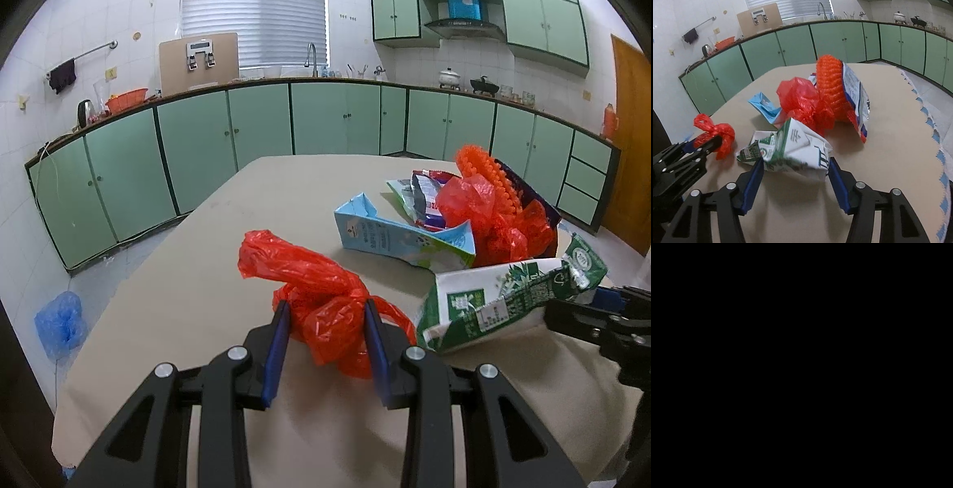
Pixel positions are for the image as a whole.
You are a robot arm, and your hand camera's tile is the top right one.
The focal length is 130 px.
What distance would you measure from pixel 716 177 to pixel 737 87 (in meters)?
1.541

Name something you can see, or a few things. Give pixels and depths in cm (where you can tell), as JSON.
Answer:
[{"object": "printed snack wrapper", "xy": [856, 93], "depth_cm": 17.5}, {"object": "flattened blue carton", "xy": [765, 108], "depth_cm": 22.2}, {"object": "orange mesh net", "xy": [830, 82]}, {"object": "crushed green-and-white carton", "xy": [791, 149], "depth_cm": 9.8}, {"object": "loose red bag", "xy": [802, 102], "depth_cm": 16.8}]

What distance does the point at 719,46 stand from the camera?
109.7 centimetres

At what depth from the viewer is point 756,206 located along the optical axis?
4.97 inches

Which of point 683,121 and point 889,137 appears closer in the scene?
point 889,137

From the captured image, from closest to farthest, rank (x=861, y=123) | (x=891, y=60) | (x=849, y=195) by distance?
(x=849, y=195) < (x=861, y=123) < (x=891, y=60)

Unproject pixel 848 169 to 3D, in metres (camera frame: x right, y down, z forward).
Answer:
(0.056, 0.058, 0.144)

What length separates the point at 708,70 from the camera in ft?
3.877

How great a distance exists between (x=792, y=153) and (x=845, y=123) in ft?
0.445

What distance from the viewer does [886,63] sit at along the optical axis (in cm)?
181.8

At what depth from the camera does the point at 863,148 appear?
162 millimetres

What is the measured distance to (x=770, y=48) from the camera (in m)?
1.348

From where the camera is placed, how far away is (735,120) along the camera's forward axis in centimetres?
29.4

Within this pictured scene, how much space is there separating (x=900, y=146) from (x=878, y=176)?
5.9 cm

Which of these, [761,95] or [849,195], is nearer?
[849,195]

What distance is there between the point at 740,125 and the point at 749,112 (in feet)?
0.156

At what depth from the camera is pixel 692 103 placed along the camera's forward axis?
127.5 cm

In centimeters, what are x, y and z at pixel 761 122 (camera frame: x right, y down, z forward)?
(-8.5, 0.2, 26.0)
